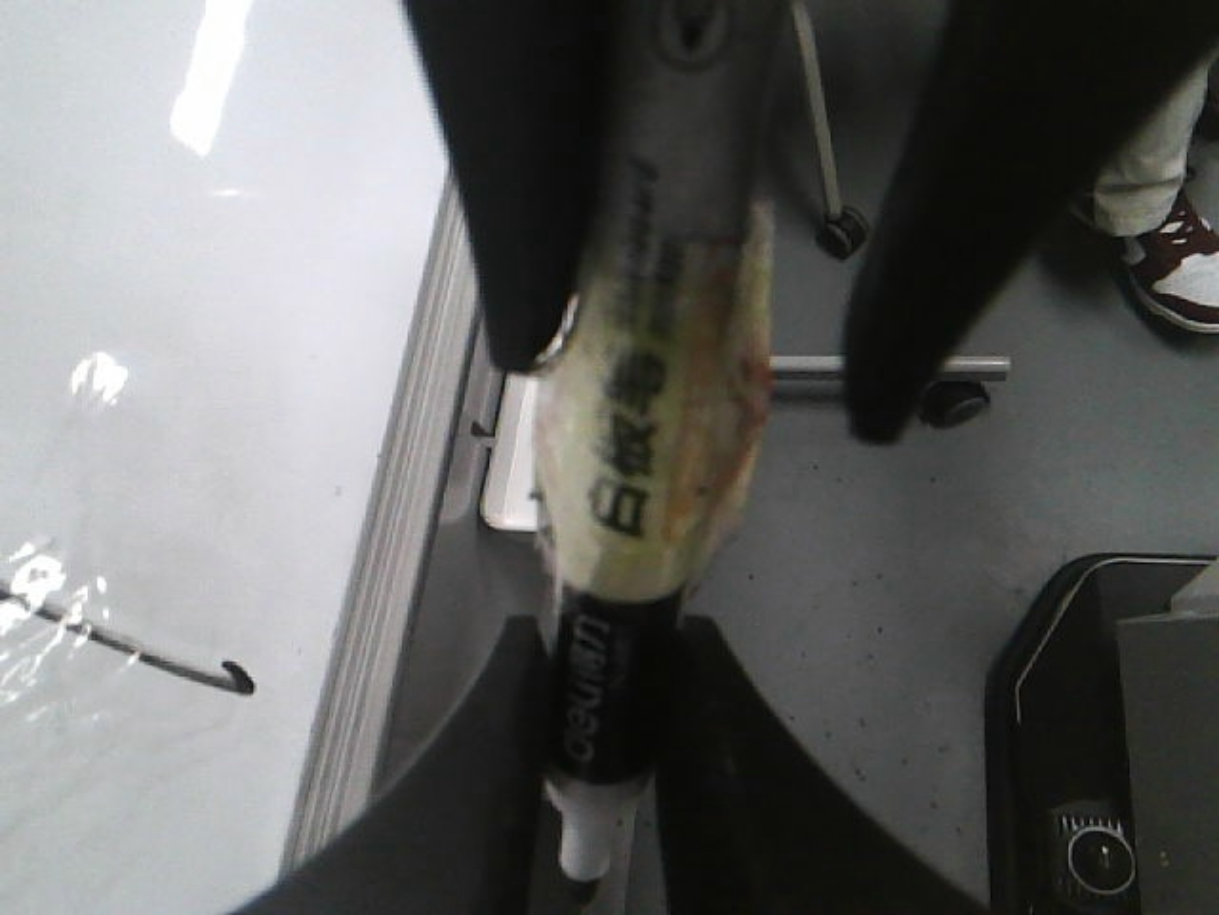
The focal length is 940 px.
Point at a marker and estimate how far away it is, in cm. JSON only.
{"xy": [654, 395], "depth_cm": 8.7}
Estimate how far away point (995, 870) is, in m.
0.867
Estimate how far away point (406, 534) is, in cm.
25.7
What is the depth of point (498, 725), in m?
0.085
